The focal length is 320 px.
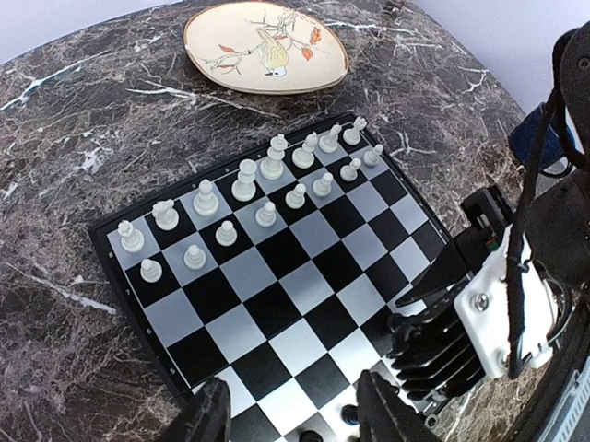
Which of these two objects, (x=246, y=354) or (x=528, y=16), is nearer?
(x=246, y=354)

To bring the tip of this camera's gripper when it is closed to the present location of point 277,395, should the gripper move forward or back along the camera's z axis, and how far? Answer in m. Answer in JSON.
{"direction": "forward", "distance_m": 0.105}

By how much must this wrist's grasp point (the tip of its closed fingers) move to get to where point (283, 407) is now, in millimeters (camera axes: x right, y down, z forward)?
(-5, 74, 102)

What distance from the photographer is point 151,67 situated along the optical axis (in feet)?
1.021

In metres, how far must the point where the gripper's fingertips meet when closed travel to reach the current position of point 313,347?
0.130

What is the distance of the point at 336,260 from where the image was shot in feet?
0.813

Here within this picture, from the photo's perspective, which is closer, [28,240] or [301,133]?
[28,240]

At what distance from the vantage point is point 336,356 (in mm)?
216

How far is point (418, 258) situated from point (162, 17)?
17.29 inches

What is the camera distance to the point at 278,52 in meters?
0.349

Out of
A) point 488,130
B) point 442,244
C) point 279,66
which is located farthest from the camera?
point 488,130

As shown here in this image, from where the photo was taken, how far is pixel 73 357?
186 millimetres

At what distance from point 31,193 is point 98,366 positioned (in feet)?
0.550

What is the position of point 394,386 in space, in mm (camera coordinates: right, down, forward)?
(83, 127, 214)

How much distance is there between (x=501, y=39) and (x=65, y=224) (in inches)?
31.93

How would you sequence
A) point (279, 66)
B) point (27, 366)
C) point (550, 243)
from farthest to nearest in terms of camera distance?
point (279, 66), point (27, 366), point (550, 243)

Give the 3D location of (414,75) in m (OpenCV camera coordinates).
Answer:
(0.193, -0.223, 0.418)

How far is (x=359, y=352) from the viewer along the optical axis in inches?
8.71

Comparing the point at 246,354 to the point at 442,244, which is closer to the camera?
the point at 246,354

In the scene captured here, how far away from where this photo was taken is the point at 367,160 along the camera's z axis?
29.2cm

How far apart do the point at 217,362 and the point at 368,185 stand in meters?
0.199

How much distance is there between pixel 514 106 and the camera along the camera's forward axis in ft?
1.593

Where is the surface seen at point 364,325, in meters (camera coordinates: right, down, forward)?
(0.060, 0.080, 0.230)

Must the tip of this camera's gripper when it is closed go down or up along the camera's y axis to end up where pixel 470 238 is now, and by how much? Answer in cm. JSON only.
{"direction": "up", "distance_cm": 4.5}

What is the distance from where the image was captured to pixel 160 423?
184 mm

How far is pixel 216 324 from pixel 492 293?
173mm

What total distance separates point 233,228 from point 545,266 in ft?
0.683
